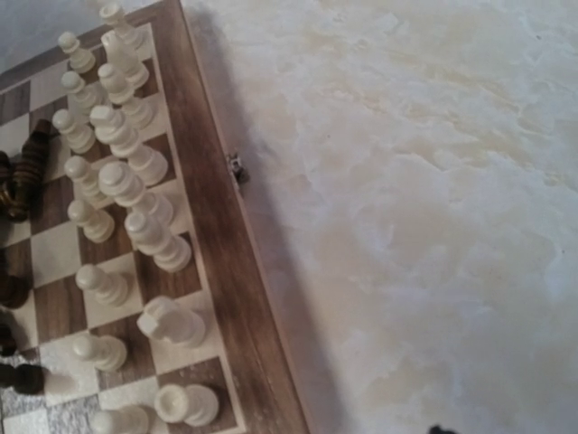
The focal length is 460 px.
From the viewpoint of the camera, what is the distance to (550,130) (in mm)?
229

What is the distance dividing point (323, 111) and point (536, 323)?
158mm

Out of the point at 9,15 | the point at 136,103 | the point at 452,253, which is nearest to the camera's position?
the point at 452,253

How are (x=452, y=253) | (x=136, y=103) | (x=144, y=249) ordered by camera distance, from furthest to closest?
(x=136, y=103), (x=452, y=253), (x=144, y=249)

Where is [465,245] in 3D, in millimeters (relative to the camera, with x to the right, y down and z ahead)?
(88, 14, 214)

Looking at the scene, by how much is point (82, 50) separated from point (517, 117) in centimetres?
26.4

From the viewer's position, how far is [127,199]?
18.9 cm

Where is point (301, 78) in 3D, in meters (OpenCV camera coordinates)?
(0.010, -0.084, 0.272)

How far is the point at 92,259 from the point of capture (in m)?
0.220

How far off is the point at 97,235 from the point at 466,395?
188 millimetres

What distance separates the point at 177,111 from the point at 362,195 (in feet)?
0.363

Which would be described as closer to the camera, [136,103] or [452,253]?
[452,253]

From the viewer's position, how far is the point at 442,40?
0.870ft

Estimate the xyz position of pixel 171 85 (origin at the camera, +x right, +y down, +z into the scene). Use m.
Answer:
(-0.066, -0.076, 0.257)

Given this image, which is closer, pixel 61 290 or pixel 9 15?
pixel 61 290

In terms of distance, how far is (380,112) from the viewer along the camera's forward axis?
25.2cm

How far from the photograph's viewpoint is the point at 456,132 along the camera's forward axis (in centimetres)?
23.9

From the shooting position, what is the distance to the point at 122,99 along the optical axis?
22.8 cm

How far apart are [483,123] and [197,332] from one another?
18.3 centimetres

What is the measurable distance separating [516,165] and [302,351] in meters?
0.145

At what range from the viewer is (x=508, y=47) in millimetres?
255

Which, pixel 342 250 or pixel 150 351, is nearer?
pixel 150 351

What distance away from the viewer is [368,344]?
0.673 ft
